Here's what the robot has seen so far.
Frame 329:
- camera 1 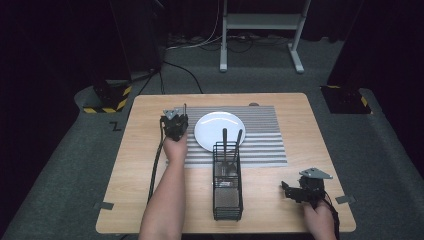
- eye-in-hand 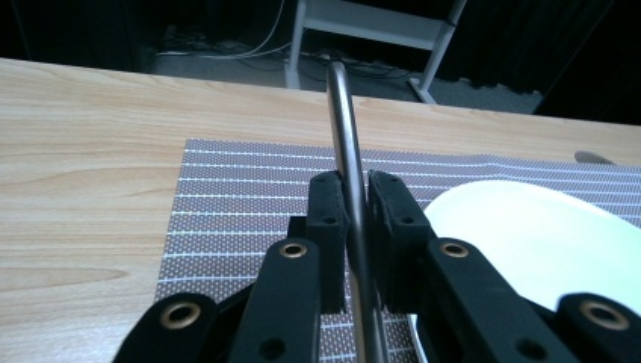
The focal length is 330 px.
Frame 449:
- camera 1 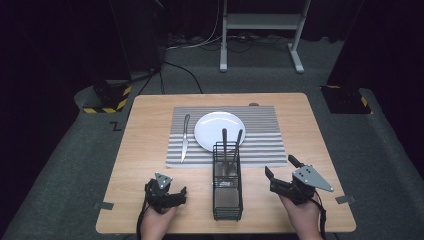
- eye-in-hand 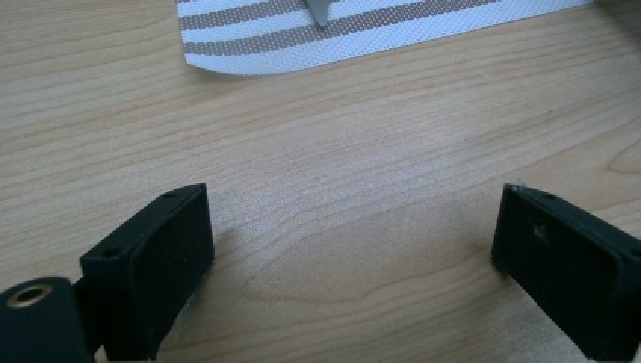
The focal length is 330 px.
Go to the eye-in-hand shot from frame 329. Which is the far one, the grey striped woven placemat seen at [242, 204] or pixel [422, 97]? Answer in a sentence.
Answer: For the grey striped woven placemat seen at [242, 204] versus pixel [422, 97], the deeper object is pixel [422, 97].
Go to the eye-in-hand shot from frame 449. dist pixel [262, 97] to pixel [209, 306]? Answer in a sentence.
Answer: Measured in 3D, the distance from pixel [262, 97] to pixel [209, 306] is 0.08 meters.
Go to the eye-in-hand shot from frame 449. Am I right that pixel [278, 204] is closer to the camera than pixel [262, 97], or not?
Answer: Yes.
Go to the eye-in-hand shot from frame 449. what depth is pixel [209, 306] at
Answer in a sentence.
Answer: Looking through the camera, pixel [209, 306] is about 0.09 meters away.
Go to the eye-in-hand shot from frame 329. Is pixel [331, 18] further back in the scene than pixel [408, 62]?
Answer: No.
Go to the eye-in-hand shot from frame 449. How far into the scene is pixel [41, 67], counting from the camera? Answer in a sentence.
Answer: The range from the camera to pixel [41, 67] is 0.13 meters.
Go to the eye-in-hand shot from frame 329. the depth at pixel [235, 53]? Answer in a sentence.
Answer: Relative to the camera, pixel [235, 53] sits at a depth of 1.66 meters.
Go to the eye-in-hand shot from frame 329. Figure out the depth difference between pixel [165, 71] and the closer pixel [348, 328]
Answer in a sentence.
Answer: Taking pixel [348, 328] as the reference, pixel [165, 71] is farther away by 1.26 meters.
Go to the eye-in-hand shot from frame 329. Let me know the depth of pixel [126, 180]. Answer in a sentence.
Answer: As far as I can tell, pixel [126, 180] is 0.18 meters from the camera.
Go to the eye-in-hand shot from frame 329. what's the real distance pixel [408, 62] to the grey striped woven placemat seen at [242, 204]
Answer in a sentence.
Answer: A string stretched from pixel [408, 62] to the grey striped woven placemat seen at [242, 204] would measure 1.98 meters.
